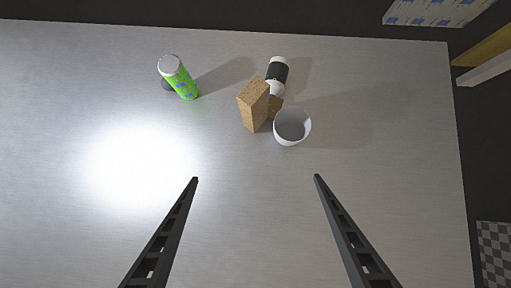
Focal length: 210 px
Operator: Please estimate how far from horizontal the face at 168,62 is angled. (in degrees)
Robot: 0°
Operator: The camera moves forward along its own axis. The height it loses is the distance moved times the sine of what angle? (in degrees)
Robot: 79°
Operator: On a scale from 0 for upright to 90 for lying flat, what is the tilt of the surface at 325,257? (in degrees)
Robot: 90°
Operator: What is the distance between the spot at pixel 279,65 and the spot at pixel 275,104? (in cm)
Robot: 12 centimetres
